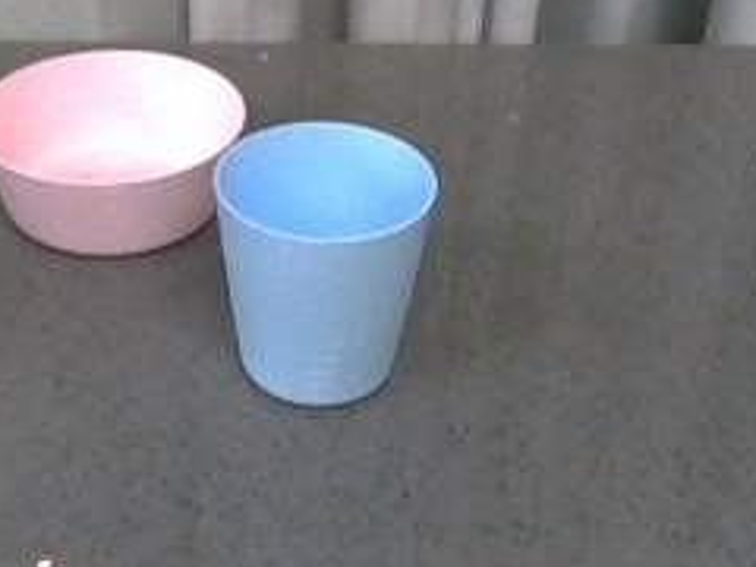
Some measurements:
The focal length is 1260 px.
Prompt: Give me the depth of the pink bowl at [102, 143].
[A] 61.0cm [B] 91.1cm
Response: [A]

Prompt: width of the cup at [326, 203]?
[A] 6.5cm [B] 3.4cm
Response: [A]

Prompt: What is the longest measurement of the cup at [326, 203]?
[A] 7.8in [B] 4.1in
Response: [B]

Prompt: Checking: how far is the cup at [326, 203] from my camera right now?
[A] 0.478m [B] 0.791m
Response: [A]

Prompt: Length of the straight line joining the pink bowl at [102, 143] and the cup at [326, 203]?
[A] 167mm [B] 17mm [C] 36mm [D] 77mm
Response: [A]

